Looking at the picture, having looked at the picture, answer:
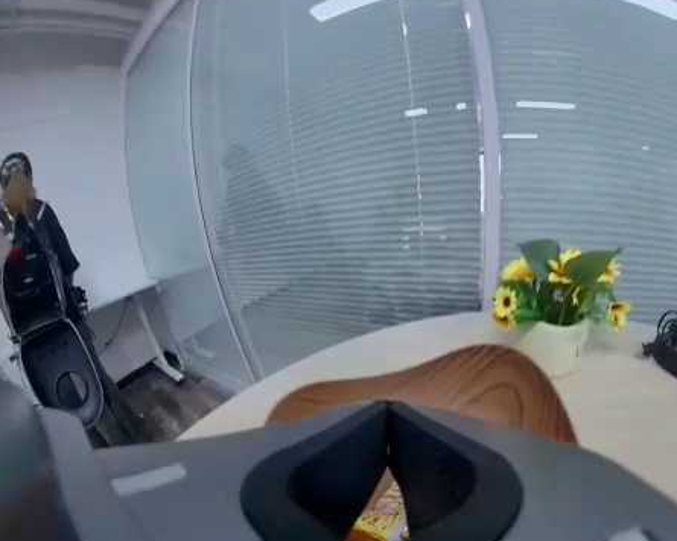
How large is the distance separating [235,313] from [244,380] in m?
0.48

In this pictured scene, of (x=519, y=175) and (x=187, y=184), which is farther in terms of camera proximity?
(x=187, y=184)

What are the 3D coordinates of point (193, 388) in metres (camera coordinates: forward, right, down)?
(1.492, -1.096, 0.823)

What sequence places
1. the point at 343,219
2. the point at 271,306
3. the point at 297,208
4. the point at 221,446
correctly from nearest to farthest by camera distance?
the point at 221,446 → the point at 343,219 → the point at 297,208 → the point at 271,306

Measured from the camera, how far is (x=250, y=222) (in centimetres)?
85.4

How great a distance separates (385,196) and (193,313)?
134.1 centimetres

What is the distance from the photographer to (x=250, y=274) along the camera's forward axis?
0.94 metres

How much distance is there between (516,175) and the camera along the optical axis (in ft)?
1.28

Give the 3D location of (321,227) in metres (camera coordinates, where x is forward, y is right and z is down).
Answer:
(0.698, -0.051, -0.130)

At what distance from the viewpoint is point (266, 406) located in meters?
0.30

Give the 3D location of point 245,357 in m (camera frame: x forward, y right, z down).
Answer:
(1.150, -0.497, 0.443)

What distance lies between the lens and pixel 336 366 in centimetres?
35.8

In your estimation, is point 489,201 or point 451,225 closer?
point 489,201

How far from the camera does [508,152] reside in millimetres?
384

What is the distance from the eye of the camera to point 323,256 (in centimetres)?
72.6

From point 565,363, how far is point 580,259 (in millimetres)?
154

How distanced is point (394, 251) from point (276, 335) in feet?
2.16

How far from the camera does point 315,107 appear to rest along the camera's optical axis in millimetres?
599

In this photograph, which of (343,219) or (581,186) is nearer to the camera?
(581,186)

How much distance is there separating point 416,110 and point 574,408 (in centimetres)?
64.5

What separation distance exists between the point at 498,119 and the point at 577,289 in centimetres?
40.9

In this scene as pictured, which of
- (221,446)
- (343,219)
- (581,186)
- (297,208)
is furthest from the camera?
(297,208)

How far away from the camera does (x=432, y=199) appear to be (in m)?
0.51
